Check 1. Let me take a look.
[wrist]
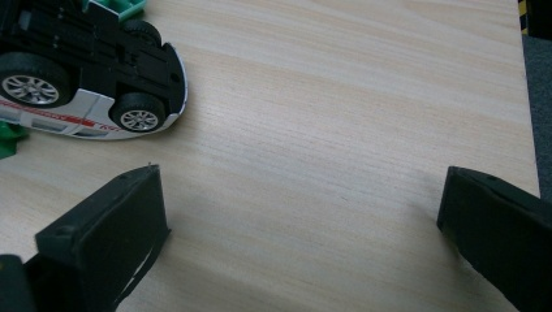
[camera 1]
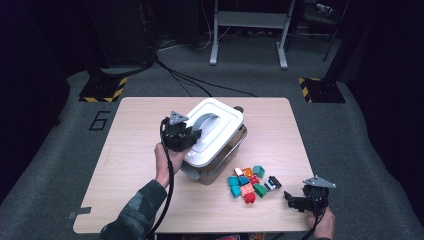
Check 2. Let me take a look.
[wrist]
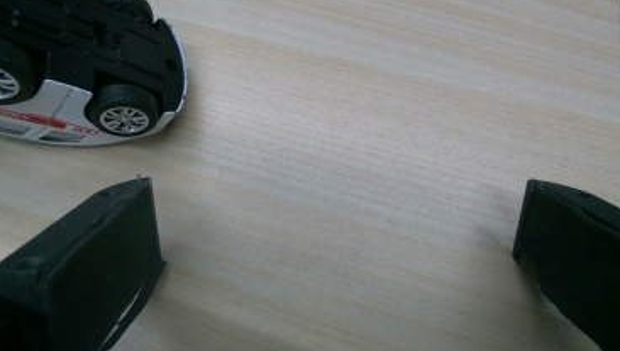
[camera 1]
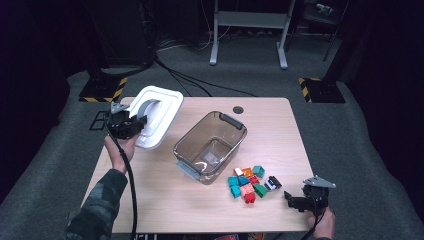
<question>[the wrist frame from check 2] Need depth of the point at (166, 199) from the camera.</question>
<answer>4.1 in</answer>
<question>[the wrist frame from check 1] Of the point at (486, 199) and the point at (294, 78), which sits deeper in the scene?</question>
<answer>the point at (294, 78)</answer>
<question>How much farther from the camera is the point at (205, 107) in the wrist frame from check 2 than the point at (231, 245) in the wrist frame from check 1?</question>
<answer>0.9 in</answer>
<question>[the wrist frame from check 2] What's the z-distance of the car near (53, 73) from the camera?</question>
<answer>3.1 in</answer>
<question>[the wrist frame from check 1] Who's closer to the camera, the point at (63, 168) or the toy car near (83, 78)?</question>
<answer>the toy car near (83, 78)</answer>
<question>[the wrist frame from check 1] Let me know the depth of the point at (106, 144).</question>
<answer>4.4 in</answer>
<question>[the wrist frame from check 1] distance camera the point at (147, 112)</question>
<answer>3.7 in</answer>
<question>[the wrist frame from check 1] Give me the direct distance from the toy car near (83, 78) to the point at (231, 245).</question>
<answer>2.7 in</answer>
